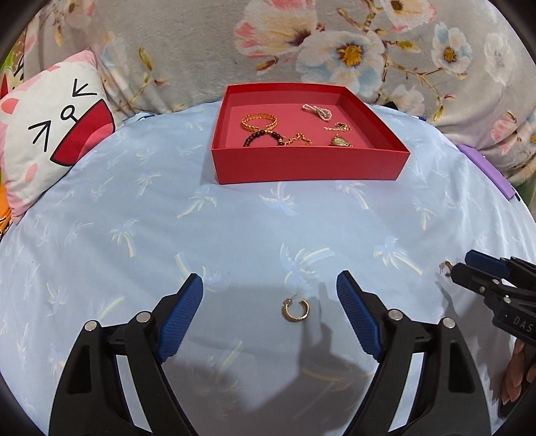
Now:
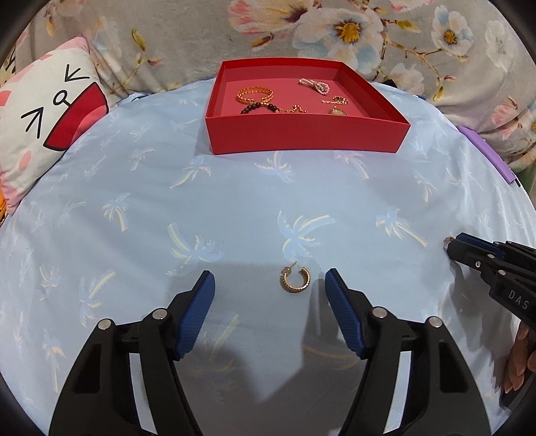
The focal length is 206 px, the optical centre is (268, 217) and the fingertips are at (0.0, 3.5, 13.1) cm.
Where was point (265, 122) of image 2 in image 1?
[269, 155]
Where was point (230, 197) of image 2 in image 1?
[235, 229]
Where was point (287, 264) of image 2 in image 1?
[288, 296]
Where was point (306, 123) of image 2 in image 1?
[308, 156]
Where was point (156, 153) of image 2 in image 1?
[162, 178]
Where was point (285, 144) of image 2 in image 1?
[288, 175]
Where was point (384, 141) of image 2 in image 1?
[384, 169]
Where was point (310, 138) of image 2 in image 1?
[312, 169]
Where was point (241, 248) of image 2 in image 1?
[245, 279]
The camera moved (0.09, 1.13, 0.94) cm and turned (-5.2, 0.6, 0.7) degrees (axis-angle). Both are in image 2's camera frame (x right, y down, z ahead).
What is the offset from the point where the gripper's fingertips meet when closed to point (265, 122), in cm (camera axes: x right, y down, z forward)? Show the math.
In image 1: (269, 155)
Lens distortion: too large to triangulate
Depth by eye ≈ 18.8 cm
Right of the camera ≈ -0.3 cm
Down from the camera ≈ -9.4 cm
From the fingertips = (right, down, depth) - fingertips = (-0.3, -9.4, 18.8) - (0.0, 3.5, 13.1) = (-0.3, -12.9, 5.7) cm
Between the fingers? no
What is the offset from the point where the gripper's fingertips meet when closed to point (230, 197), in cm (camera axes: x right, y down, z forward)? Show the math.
In image 1: (235, 229)
Lens distortion: small
With the camera's turn undone = (235, 229) rotated by (5.2, -0.6, -0.7) degrees = (233, 211)
Shift in y = 211 - 197 = 14 px
Pixels from centre = 211 - 217 = -6 px
Depth = (focal length * move down - pixels from centre * move ahead) / shift = (206 * 1.13 - (-6) * 0.94) / 14 = (232.78 - (-5.64)) / 14 = 238.42 / 14 = 17.0 cm
Right of the camera = (x - centre x) * depth / focal length = (230 - 268) * 17.0 / 206 = -3.1 cm
Down from the camera = (y - centre y) * depth / focal length = (197 - 217) * 17.0 / 206 = -1.7 cm
From the fingertips = (right, down, depth) - fingertips = (-3.1, -1.7, 17.0) - (0.0, 3.5, 13.1) = (-3.1, -5.2, 3.9) cm
Between the fingers? no
